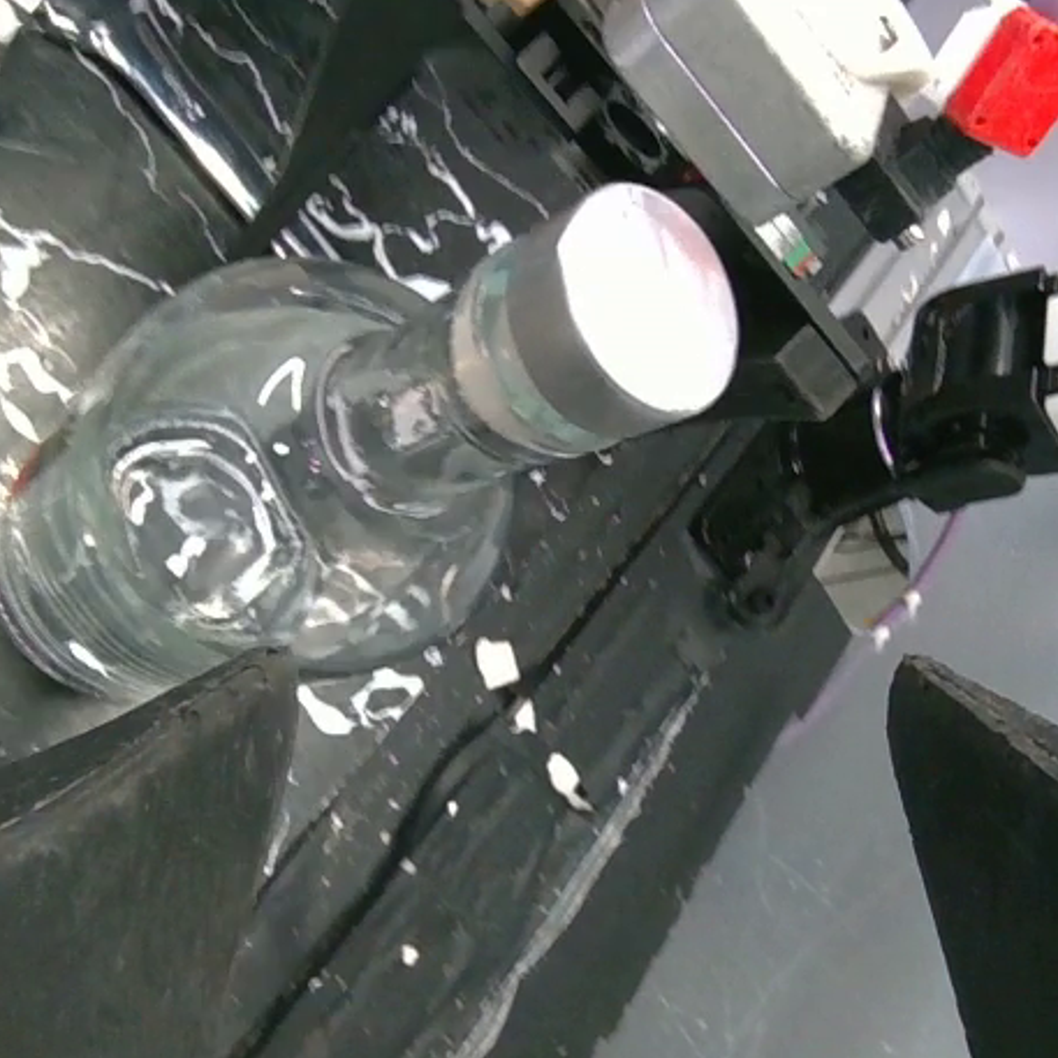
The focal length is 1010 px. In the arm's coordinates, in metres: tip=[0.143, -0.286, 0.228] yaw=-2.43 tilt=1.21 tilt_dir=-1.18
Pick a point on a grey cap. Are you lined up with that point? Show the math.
Grey cap: at (612, 325)
Going straight down, the gripper lands at: (152, 725)
Offset right in the image ≈ -0.013 m, after correcting for the viewing angle (in raw pixels, the point is right of the landing spot)
Offset up in the image ≈ 0.044 m
Image right, in the arm's axes = (cos(yaw), sin(yaw)) = (cos(-2.43), sin(-2.43)) = (-0.757, -0.653)
Image up, in the arm's axes = (-sin(yaw), cos(yaw)) = (0.653, -0.757)
Move = offset right × image right + offset up × image up = -0.013 × (-0.757, -0.653) + 0.044 × (0.653, -0.757) = (0.039, -0.025) m
New position = tip + move = (0.143, -0.286) + (0.039, -0.025) = (0.182, -0.311) m
Distance to move = √(0.039² + (-0.025)²) = 0.046 m
Lined up (within 0.02 m)? 0.046 ≥ 0.02, so no
